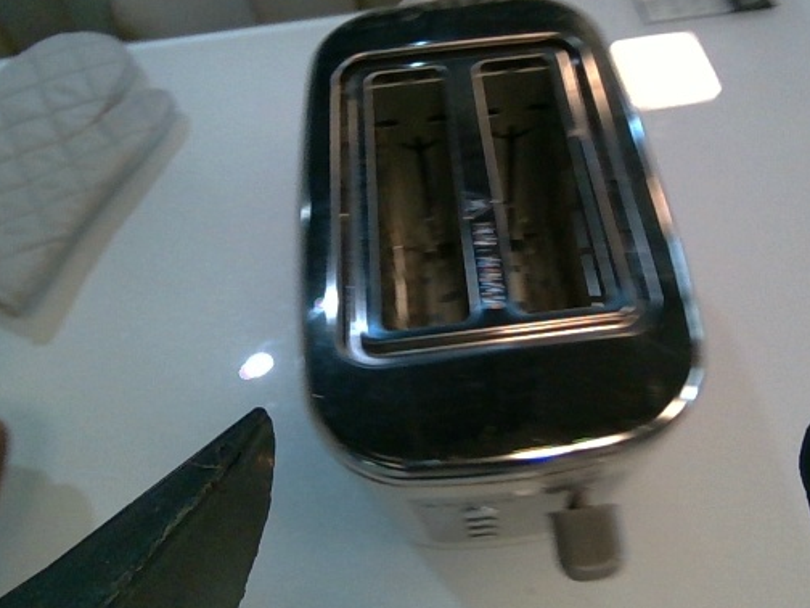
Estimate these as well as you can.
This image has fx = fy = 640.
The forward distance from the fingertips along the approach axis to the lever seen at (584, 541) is 91 millimetres.
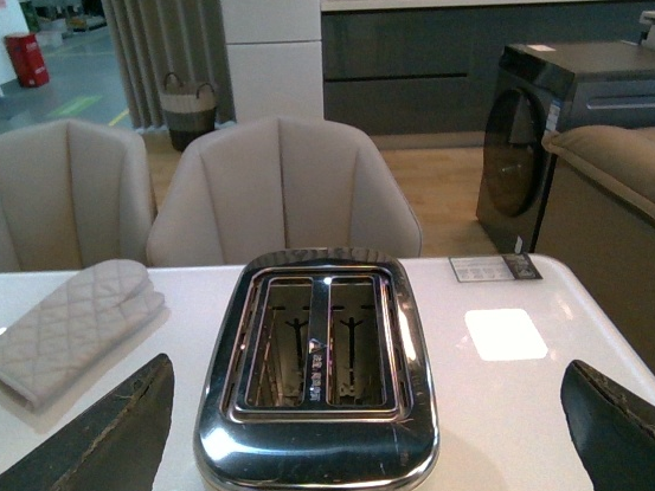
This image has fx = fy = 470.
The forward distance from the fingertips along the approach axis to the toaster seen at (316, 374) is 166 millimetres.
